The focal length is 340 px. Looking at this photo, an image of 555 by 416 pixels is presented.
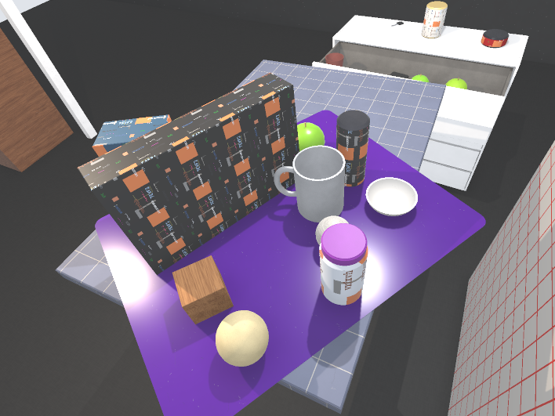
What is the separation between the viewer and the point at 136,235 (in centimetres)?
48.2

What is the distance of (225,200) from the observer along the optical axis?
55.6cm

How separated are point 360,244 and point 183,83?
2.512m

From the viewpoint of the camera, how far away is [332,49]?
4.631ft

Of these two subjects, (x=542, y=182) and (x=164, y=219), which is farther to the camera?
(x=542, y=182)

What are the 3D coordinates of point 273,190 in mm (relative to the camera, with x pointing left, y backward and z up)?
(7, -620, 31)

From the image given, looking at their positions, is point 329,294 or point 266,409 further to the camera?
point 266,409

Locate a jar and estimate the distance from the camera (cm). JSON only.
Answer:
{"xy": [342, 262], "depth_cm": 39.6}

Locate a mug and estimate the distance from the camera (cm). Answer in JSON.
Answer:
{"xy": [317, 192], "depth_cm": 52.6}

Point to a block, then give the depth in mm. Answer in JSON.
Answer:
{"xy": [201, 290], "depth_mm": 460}

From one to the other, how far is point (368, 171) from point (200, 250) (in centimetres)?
34.0

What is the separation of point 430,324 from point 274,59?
222.4cm

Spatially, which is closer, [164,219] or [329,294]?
[329,294]

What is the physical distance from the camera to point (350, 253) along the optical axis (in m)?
0.396

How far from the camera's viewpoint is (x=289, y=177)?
0.629 metres

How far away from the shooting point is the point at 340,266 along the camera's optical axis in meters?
0.405

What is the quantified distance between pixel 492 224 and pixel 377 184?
3.778ft

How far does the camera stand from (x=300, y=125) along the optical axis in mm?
658

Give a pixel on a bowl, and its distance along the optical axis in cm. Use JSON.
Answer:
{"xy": [391, 196], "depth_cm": 59.5}

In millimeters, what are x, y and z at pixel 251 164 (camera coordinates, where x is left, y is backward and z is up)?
(41, -547, 69)

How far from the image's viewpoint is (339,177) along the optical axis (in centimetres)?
51.9
